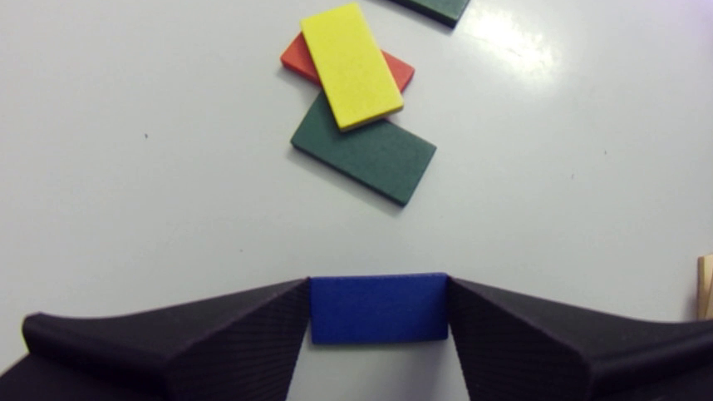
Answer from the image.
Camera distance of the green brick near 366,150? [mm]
~116 mm
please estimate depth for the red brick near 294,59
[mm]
~120 mm
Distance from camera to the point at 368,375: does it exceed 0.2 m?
no
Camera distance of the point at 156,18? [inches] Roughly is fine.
~5 in
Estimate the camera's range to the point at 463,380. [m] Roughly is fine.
~0.11 m
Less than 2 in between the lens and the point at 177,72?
no
